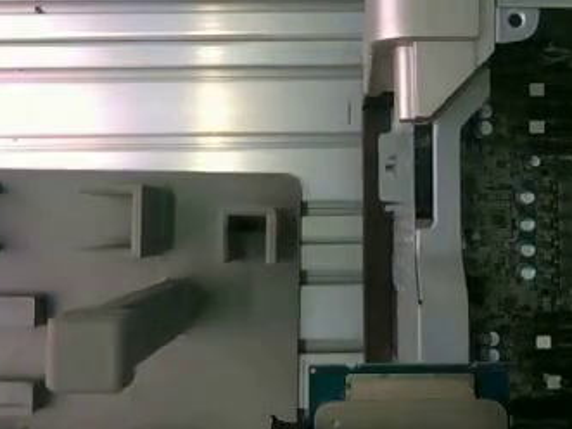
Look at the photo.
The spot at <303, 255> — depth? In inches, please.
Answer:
The spot at <303, 255> sits about 15.8 in away.
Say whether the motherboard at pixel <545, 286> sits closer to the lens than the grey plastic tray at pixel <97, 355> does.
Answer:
no
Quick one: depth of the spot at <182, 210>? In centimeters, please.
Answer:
Its depth is about 40.2 cm.
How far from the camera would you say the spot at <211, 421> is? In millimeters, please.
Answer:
Roughly 400 mm.
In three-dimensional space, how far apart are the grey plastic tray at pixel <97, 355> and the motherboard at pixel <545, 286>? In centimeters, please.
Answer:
My estimate is 23.8 cm.
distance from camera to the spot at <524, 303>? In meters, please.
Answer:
Around 0.370 m.
